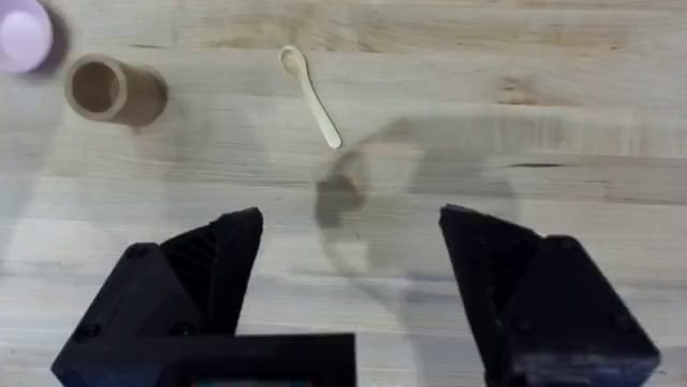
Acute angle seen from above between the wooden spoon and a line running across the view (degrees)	60
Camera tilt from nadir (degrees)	7
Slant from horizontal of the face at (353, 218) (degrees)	0
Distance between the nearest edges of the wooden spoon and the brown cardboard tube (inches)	4.7
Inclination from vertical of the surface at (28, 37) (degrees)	85
